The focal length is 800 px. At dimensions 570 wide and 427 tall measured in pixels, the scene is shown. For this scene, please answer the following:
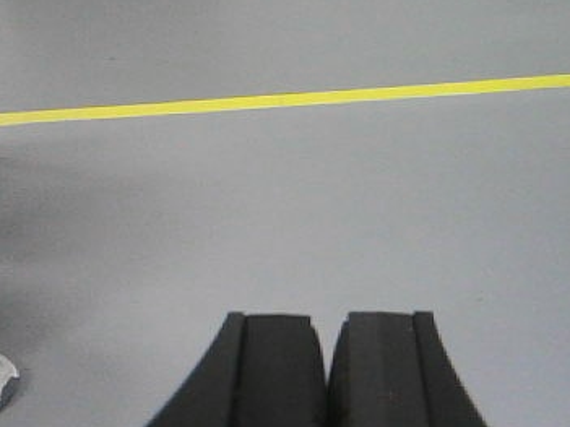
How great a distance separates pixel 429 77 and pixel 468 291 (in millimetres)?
717

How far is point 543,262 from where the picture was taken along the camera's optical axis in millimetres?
1374

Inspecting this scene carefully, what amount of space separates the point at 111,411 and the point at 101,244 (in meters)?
0.393

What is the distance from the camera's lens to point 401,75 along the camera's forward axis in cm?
191.1

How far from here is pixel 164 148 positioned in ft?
5.789

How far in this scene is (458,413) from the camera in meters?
0.108

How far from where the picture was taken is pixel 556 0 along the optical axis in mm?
2138

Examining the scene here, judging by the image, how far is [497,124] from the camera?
1709 millimetres

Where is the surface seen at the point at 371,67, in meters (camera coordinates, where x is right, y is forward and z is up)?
(0.212, 1.961, 0.362)

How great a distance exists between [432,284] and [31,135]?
1009 millimetres

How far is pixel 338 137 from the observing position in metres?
1.731

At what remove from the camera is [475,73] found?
6.186 ft

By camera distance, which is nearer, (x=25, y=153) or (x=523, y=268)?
(x=523, y=268)

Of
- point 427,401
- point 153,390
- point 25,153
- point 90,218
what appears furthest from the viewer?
point 25,153

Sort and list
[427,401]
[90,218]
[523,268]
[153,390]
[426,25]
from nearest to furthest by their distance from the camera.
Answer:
[427,401] < [153,390] < [523,268] < [90,218] < [426,25]

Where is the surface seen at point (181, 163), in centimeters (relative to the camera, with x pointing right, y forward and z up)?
(-22.0, 171.4, 10.7)

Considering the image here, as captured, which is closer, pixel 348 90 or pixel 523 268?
pixel 523 268

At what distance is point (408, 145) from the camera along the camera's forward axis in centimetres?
168.3

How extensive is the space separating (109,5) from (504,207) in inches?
56.15

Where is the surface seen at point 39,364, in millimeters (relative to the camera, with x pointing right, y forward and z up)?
(-388, 1325, -239)

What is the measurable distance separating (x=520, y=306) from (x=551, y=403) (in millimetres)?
189

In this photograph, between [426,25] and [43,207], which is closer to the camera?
[43,207]
